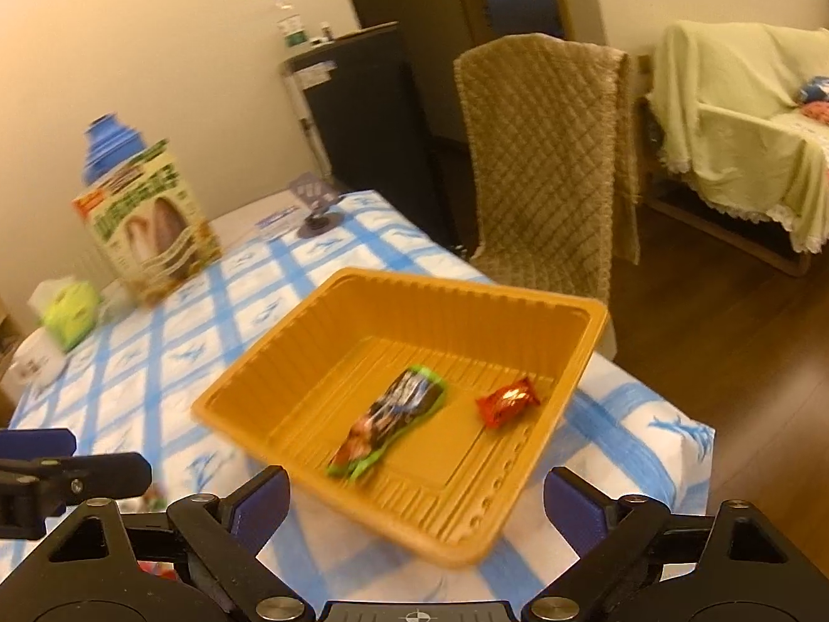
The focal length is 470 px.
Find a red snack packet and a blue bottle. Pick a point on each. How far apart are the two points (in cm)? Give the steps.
Red snack packet: at (506, 401), depth ≈ 34.0 cm
Blue bottle: at (113, 140), depth ≈ 66.5 cm
Gap across the image ≈ 76.4 cm
Depth gap = 66.5 - 34.0 = 32.5 cm
Total distance = √(gap across the image² + depth gap²) = √(76.4² + 32.5²) = 83.0 cm
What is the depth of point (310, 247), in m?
0.70
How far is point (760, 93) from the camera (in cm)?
149.1
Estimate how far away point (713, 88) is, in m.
1.40
